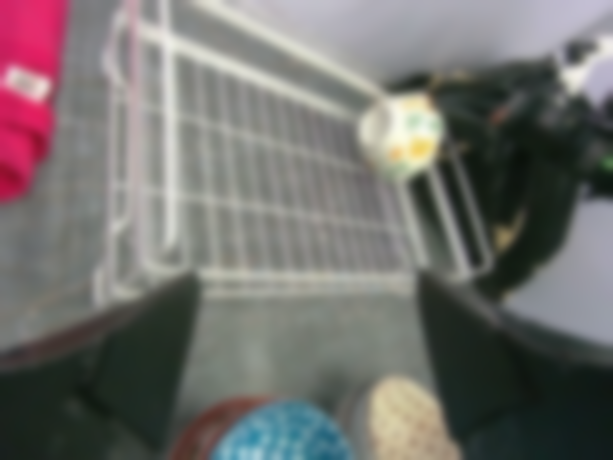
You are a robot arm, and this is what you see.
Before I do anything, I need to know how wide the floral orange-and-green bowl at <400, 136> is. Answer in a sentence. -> It's about 110 mm across.
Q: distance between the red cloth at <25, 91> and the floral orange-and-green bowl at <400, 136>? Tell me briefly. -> About 377 mm, straight-line.
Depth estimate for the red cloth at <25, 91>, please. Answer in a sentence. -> Its depth is about 277 mm.
